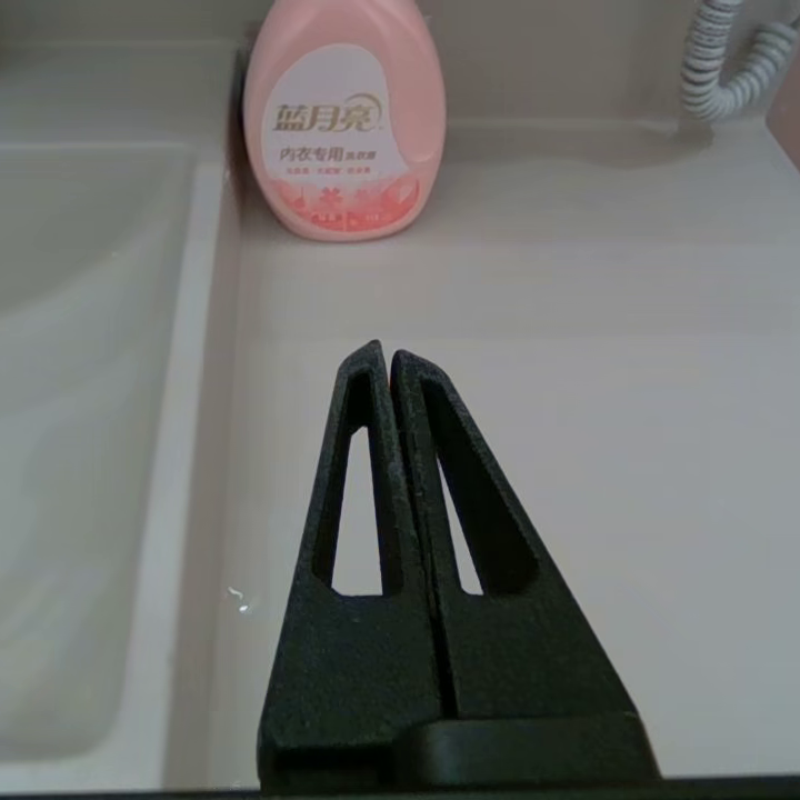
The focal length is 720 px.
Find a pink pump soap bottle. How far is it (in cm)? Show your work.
Position in the image: (346, 101)
Edges: (245, 121), (446, 121)
Size in pixels = 446 - 245 = 201 px
Physical size ~ 10.5 cm
Distance = focal length * physical size / size in pixels = 720 * 10.5 / 201 = 37.6 cm
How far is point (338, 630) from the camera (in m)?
0.078
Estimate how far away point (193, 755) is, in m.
0.239
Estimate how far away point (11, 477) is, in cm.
37.4
